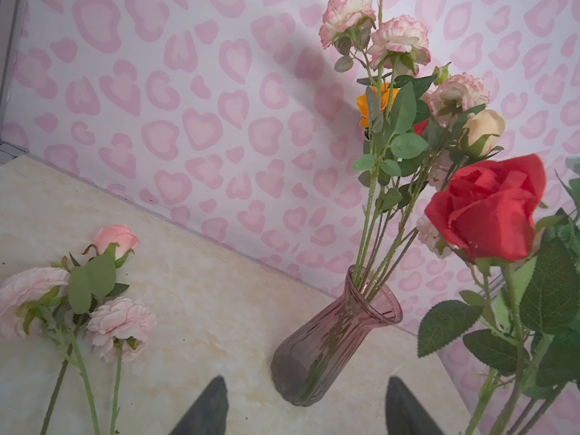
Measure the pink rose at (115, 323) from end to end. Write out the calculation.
Real size ≈ 7.3 cm
Edge pixels: (98, 307), (142, 350)
Size in the image = √((142 - 98)² + (350 - 307)²) = 62 px
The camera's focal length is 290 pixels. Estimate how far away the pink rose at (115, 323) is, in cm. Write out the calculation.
Depth = focal length × real size / size in the image = 290 × 7.3 / 62 = 34.1 cm
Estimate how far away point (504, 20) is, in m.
0.53
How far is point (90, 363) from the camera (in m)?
0.33
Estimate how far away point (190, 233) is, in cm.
60.0
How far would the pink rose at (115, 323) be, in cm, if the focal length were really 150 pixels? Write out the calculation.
Depth = focal length × real size / size in the image = 150 × 7.3 / 62 = 17.7 cm
